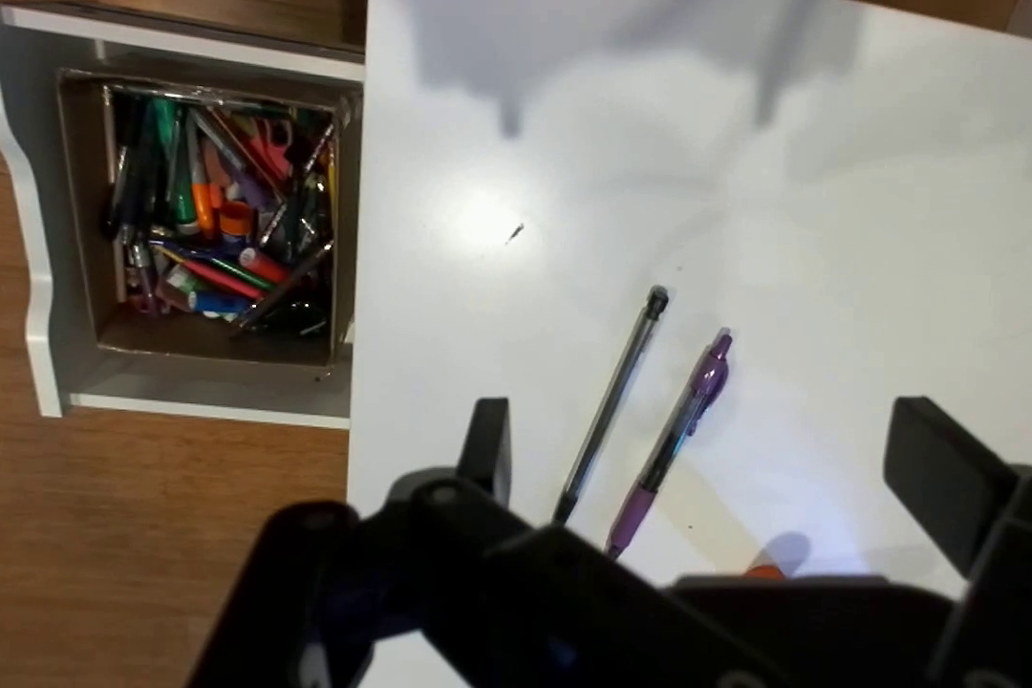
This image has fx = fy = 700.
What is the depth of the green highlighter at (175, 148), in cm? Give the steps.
Real size ≈ 11.6 cm
Edges: (167, 99), (189, 234)
Size in pixels = √((189 - 167)² + (234 - 99)²) = 137 px
Distance from the camera = focal length × real size / size in pixels = 700 × 11.6 / 137 = 59.3 cm
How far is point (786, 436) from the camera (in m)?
0.35
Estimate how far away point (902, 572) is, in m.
0.40
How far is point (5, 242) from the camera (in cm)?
100.7
